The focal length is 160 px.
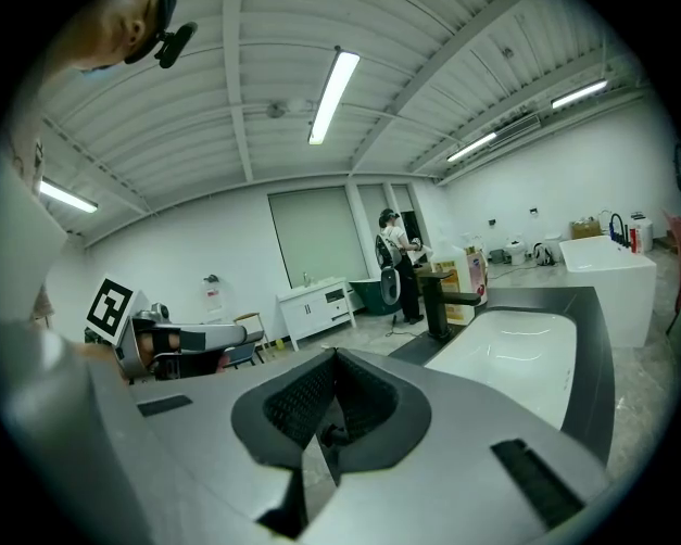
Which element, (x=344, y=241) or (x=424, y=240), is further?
(x=424, y=240)

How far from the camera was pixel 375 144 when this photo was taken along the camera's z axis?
225.2 cm

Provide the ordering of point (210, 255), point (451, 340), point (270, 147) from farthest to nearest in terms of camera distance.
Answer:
1. point (210, 255)
2. point (270, 147)
3. point (451, 340)

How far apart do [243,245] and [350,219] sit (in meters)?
2.07

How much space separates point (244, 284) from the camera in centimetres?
237.6

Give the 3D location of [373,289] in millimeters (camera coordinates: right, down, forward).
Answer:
(515, 267, 2552)

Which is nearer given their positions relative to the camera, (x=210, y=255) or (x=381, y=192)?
(x=210, y=255)

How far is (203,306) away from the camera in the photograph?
2.10 metres

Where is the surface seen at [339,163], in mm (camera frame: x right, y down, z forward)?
(-15, -2153, 2872)

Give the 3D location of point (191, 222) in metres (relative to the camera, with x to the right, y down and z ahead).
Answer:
(-2.477, -0.837, 2.091)

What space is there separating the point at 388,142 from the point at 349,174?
0.98 metres

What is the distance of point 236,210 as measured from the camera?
237.9 centimetres

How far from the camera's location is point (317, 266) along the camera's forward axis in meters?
2.93

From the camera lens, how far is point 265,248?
2.54m

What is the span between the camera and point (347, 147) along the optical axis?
2432 millimetres

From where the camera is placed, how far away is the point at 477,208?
11.217 ft

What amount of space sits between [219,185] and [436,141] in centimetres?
413.7

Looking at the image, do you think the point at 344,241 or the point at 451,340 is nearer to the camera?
the point at 451,340

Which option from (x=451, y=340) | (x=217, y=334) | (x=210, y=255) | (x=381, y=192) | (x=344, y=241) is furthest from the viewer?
(x=381, y=192)

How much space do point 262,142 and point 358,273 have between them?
8.993ft

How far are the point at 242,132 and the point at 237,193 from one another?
129.6cm

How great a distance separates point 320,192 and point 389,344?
9.554 feet

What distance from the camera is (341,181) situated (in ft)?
10.21
